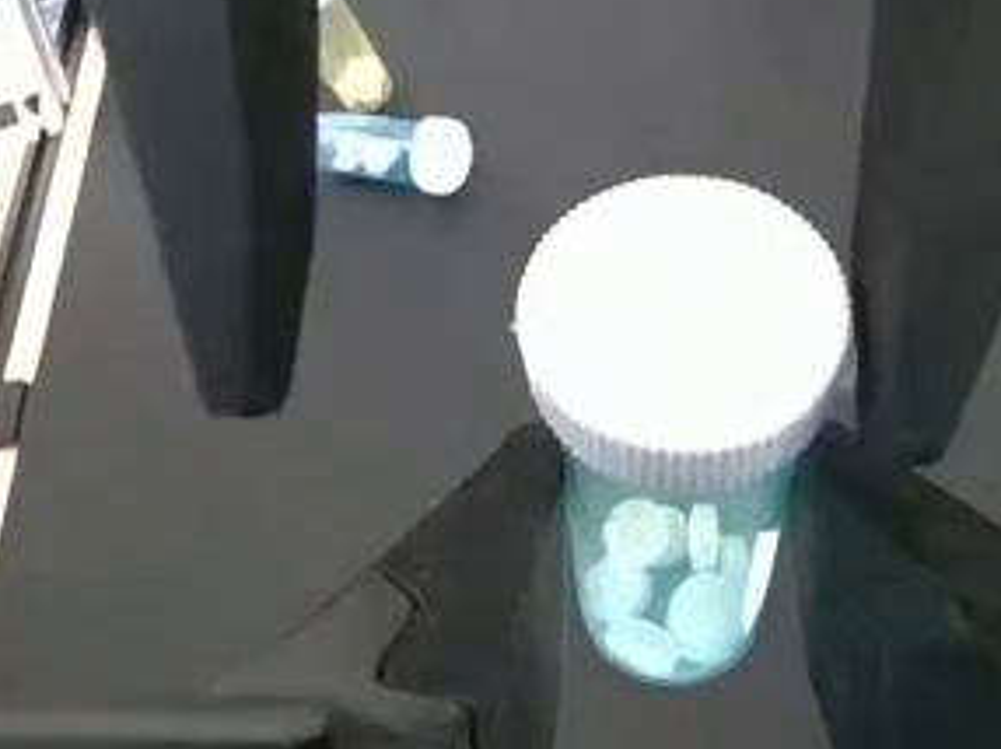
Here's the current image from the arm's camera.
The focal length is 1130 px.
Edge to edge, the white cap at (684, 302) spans 1.1 in.
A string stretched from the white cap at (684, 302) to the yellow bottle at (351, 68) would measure 14.5 in.
